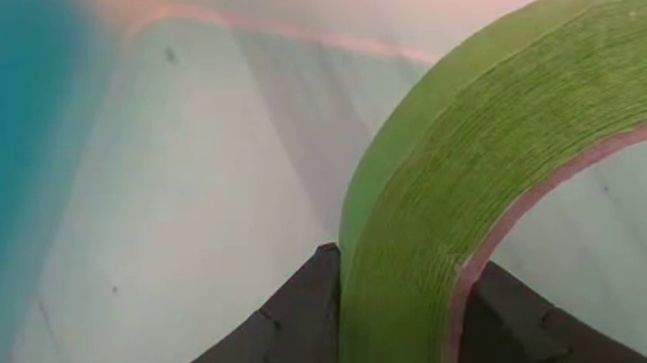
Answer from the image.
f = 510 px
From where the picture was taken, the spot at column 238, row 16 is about 7.6in away.
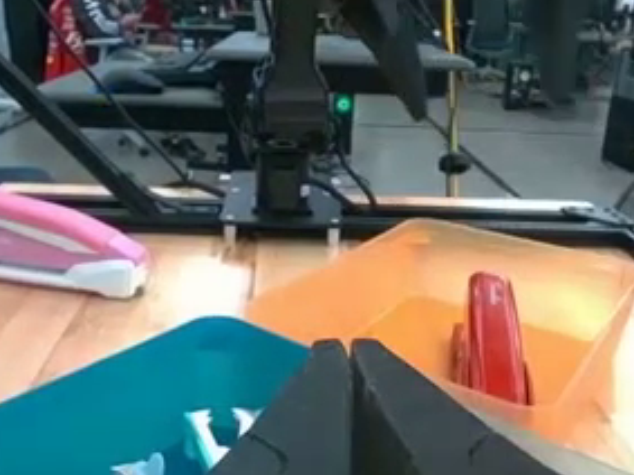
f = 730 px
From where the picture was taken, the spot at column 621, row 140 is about 153.9in away.
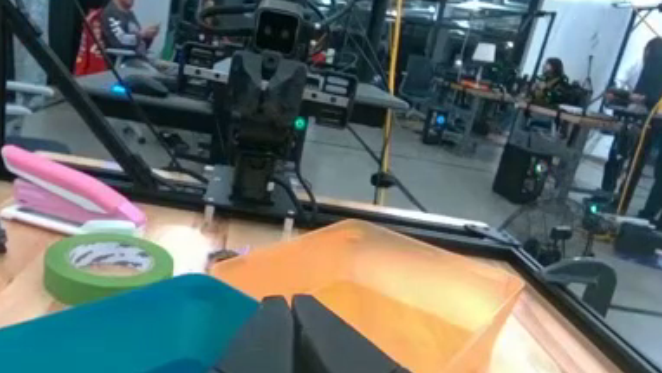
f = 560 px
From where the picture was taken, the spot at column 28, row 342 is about 11.7in away.
